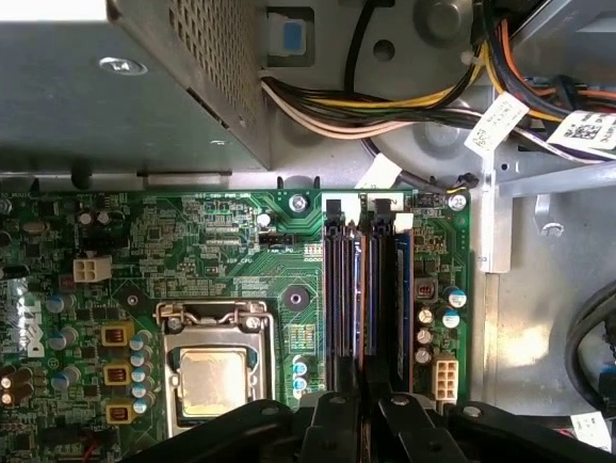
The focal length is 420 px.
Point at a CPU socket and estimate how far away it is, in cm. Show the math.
Position in the image: (219, 342)
Edge pixels: (164, 370), (274, 358)
Apparent span = √((274 − 164)² + (370 − 358)²) = 111 px
Real span ≈ 5.0 cm
Depth = focal length × real span / apparent span = 420 × 5.0 / 111 = 18.9 cm
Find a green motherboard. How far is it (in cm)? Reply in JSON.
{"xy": [131, 300], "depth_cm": 19.3}
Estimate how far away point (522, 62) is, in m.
0.161
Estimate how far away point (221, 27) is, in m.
0.101
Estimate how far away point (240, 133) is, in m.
0.123
